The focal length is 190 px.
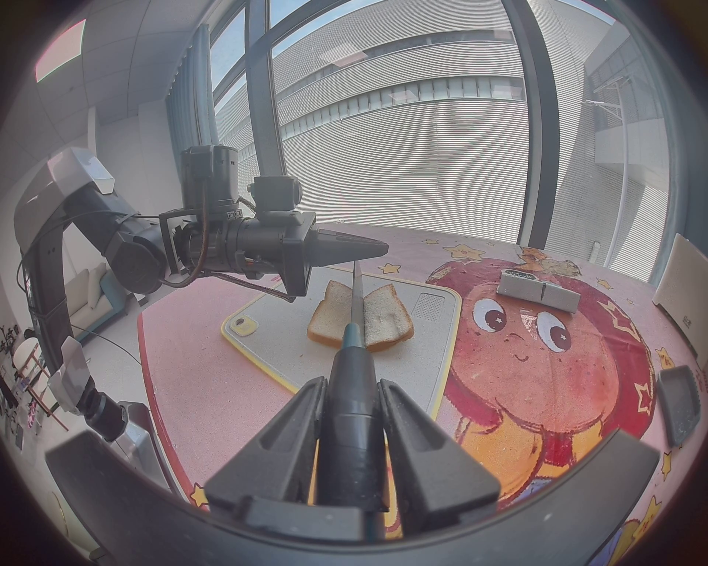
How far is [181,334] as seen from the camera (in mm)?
210

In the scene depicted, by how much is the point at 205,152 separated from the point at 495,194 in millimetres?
849

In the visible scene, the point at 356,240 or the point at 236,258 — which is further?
the point at 356,240

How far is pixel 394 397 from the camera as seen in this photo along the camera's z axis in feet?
0.23

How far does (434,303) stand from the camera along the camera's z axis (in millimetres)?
220

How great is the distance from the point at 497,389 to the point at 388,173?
898 millimetres

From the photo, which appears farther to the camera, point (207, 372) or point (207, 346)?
point (207, 346)

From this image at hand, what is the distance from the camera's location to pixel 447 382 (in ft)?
0.44

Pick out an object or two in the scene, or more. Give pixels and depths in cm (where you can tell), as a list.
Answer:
- cutting board [279,347]: 18.1 cm
- bread [383,324]: 17.9 cm
- knife [352,369]

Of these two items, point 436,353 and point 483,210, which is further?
point 483,210

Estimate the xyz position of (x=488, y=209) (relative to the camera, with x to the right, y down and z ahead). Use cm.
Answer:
(53.0, -29.1, 63.1)

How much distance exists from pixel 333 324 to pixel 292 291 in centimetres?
5.1

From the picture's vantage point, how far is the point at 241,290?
296mm

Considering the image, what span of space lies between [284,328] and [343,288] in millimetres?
81

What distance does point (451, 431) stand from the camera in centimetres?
10.2

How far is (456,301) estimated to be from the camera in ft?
0.71

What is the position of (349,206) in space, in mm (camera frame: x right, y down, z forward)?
(-21, -414, 1000)

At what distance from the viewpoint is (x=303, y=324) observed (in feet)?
0.68
